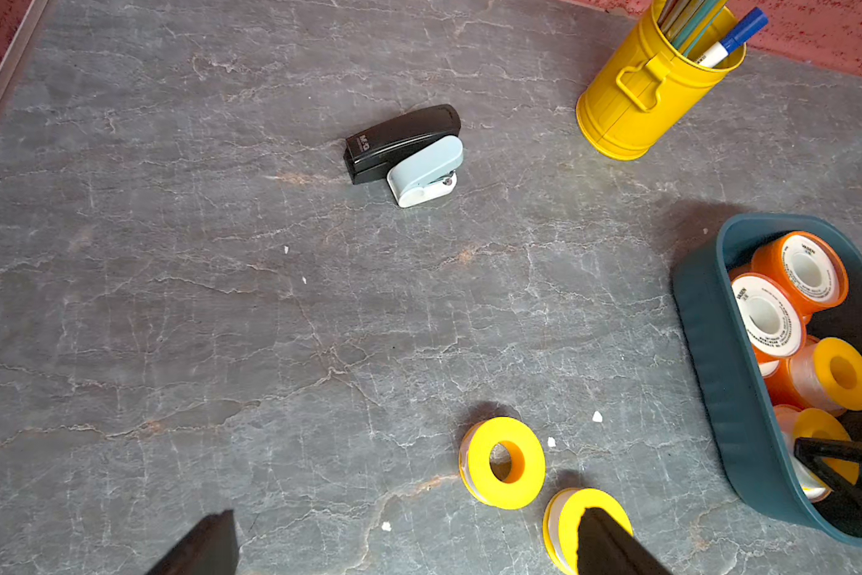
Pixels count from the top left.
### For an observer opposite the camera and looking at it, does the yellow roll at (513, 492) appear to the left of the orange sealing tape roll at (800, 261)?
no

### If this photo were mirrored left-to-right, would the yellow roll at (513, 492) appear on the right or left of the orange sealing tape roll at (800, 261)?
right

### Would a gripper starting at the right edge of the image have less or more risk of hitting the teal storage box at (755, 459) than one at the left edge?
more

